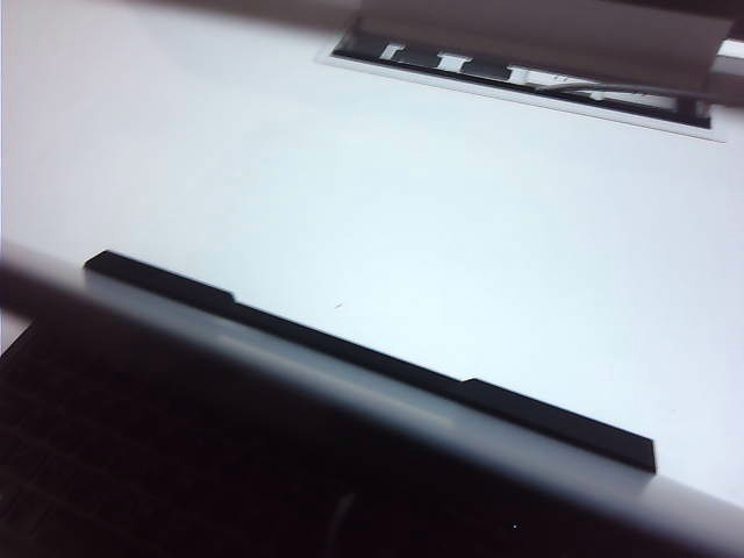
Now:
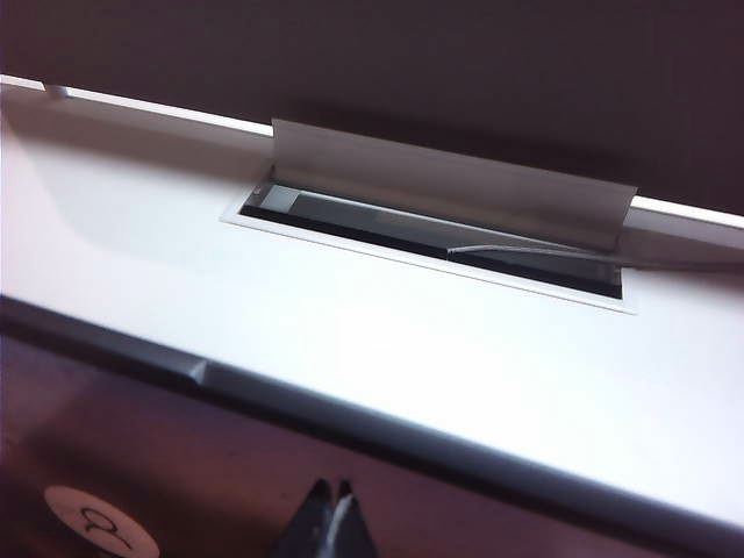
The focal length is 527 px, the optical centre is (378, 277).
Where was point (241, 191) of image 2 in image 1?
[331, 37]
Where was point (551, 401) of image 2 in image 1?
[642, 204]
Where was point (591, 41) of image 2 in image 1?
out of view
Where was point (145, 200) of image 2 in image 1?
[242, 44]
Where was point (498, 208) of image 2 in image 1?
[585, 51]
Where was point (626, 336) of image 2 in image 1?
[714, 157]
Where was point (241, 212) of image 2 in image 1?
[332, 54]
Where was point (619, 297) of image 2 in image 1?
[708, 127]
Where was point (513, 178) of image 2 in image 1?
[604, 15]
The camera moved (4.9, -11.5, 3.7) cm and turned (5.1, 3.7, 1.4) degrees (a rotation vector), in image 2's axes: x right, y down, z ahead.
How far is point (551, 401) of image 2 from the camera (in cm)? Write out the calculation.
Same point in image 1: (642, 204)
Lens distortion: small
With the camera's turn undone = (642, 204) rotated by (-5.1, -3.7, -1.4) degrees = (597, 247)
Parallax in y = 247 - 401 = -154 px
Pixels from centre = 247 - 277 = -30 px
Depth = (focal length × move down - pixels from centre × move ahead) / parallax = (527 × (-11.5) - (-30) × 3.7) / (-154) = (-6060.5 - (-111)) / (-154) = -5949.5 / (-154) = 38.6 cm
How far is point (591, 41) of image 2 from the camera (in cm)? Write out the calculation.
Same point in image 1: out of view, so can't triangulate
Depth ≈ 43.6 cm
